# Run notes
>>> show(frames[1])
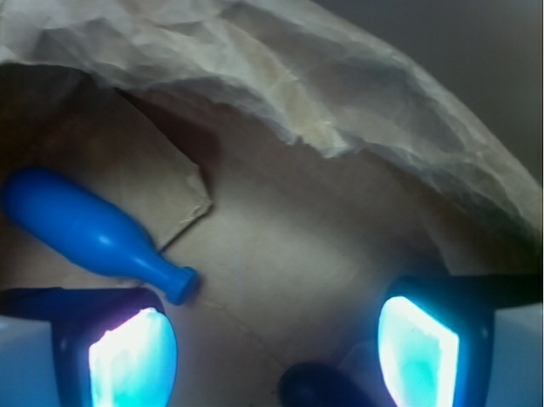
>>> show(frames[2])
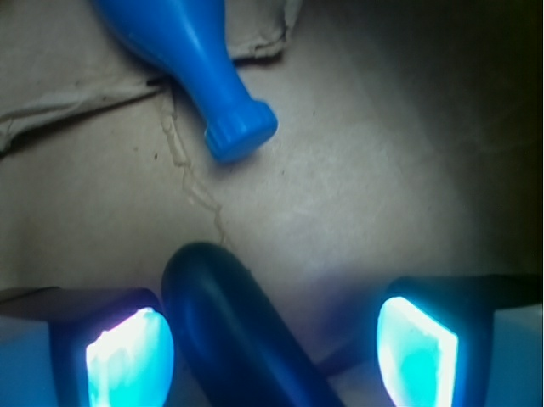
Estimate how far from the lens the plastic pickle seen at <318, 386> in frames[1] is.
Around 131 mm.

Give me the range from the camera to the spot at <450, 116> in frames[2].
About 83 mm from the camera.

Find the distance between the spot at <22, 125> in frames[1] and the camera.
Estimated at 138 mm.

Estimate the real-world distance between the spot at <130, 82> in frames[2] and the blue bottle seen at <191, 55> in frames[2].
Approximately 28 mm.

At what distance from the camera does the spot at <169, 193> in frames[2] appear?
Estimated at 88 mm.

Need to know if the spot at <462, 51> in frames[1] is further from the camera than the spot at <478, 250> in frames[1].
yep

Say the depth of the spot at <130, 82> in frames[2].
Roughly 83 mm.

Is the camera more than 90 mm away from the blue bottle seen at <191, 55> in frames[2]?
nope

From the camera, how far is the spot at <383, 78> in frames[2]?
Its depth is about 89 mm.

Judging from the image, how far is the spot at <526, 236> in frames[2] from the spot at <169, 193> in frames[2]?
Straight line: 113 mm.

